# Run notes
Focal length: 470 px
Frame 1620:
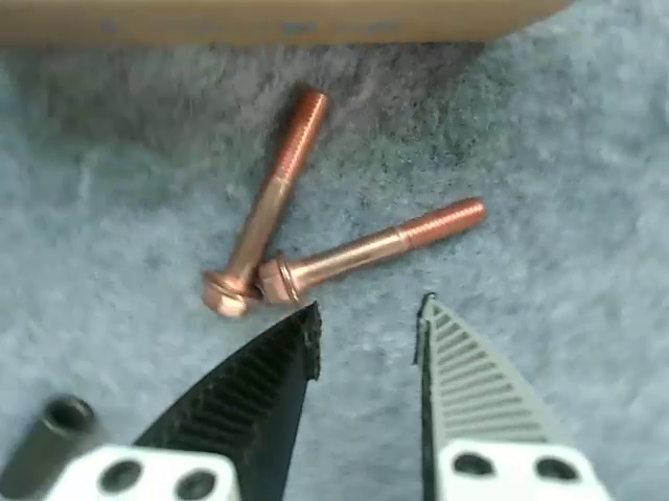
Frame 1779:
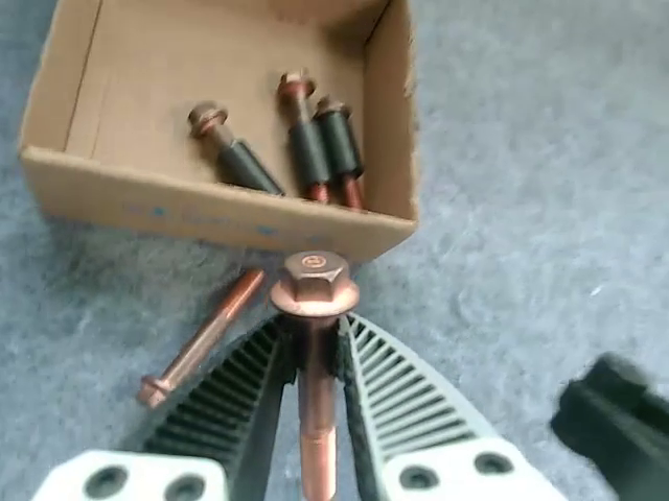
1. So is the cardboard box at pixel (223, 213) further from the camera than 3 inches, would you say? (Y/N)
Y
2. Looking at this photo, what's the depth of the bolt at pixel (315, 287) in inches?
approx. 4.4 inches
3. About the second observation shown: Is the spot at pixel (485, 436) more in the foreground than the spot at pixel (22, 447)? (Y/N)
Y
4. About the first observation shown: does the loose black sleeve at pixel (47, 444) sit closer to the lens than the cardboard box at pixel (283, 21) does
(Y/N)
N
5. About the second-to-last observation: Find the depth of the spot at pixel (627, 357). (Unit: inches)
approx. 6.7 inches
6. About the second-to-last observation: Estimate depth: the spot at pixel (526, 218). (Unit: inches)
approx. 6.2 inches
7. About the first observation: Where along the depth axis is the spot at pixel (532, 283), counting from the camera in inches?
approx. 6.4 inches
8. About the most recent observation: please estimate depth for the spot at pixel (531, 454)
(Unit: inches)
approx. 9.6 inches
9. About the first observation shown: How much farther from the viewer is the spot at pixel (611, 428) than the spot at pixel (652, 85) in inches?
approx. 1.0 inches
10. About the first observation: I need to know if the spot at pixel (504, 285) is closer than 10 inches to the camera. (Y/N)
Y
